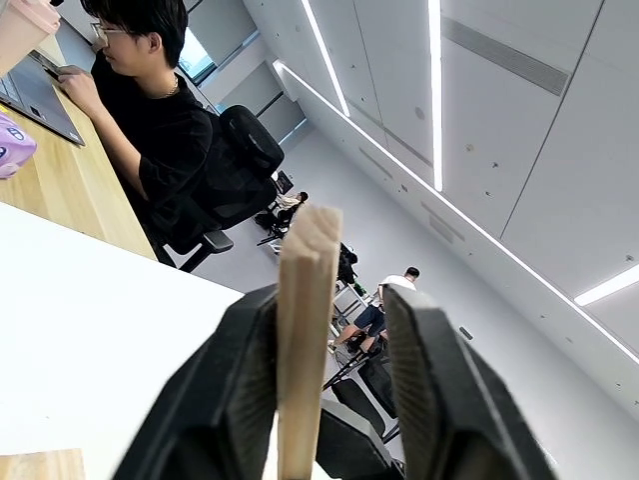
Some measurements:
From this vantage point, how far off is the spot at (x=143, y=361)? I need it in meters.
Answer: approximately 0.35 m
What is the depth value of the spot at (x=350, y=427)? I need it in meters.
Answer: approximately 0.16 m
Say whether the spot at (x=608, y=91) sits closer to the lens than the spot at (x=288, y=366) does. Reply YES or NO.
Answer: NO
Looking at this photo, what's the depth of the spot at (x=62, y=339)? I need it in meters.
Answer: approximately 0.29 m
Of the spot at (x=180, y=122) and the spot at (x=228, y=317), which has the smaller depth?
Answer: the spot at (x=228, y=317)
